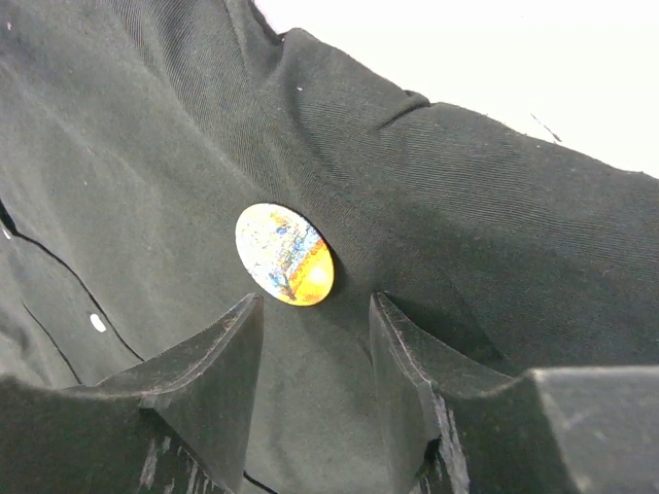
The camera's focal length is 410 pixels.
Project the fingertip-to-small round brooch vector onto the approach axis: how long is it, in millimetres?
approximately 19mm

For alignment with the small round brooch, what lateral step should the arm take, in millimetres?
left: 12mm

